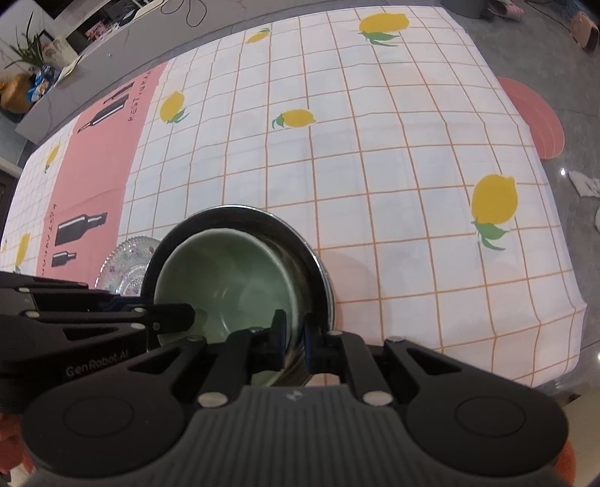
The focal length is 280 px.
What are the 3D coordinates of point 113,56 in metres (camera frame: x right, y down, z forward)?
(-1.087, -1.177, 1.093)

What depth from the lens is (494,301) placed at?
0.202 metres

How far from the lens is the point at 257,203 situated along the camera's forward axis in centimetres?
28.4

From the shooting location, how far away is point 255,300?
16.9 cm

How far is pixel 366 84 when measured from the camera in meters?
0.292

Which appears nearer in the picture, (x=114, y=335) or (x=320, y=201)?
(x=114, y=335)

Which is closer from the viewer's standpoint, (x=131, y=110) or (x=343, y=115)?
(x=343, y=115)

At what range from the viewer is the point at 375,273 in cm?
23.7

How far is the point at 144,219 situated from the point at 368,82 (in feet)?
1.085

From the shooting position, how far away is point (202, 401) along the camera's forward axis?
0.054 meters

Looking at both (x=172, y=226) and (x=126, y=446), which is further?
(x=172, y=226)

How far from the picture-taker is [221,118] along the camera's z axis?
332mm

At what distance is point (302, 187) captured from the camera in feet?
0.905

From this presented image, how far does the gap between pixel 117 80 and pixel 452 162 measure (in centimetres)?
195.8

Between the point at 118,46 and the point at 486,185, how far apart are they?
1.841 metres

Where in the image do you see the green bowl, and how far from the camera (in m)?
[232,277], 0.168 m

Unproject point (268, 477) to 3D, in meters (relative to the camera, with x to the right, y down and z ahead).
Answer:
(-0.004, 0.037, 0.035)

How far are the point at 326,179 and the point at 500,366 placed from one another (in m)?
0.246

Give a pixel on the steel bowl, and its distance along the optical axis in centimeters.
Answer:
[300,247], 14.1 centimeters
